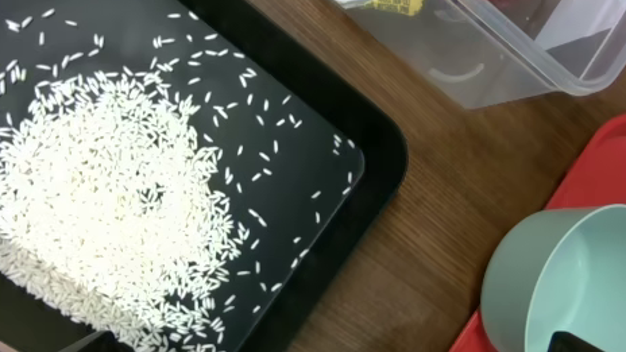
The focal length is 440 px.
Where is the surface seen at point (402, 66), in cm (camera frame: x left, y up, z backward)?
(-5.6, 6.8, -27.5)

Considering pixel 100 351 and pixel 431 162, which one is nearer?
pixel 100 351

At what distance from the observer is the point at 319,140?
0.845ft

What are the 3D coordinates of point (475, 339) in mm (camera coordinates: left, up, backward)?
(-106, -106, -274)

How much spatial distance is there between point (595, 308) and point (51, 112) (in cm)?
35.0

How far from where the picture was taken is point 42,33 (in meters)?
0.232

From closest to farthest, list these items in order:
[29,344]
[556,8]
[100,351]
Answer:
[100,351] < [29,344] < [556,8]

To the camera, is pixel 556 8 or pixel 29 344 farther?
pixel 556 8

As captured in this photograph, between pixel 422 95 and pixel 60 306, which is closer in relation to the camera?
pixel 60 306

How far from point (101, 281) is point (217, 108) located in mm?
109

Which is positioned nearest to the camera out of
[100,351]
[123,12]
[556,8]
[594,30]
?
[100,351]

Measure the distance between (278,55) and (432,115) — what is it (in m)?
0.106

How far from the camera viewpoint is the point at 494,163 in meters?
0.285

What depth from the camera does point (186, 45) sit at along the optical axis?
245 mm

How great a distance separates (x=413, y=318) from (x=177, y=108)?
0.614 feet

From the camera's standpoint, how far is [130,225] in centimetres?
23.4

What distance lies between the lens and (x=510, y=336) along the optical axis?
0.737 feet

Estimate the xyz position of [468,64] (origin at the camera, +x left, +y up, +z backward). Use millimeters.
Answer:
(-81, 58, -225)

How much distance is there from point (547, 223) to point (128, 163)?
0.234 metres

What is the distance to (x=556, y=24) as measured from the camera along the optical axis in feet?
0.837

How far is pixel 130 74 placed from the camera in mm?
239

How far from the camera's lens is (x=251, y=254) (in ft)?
0.809

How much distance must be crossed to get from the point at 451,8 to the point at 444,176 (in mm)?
113
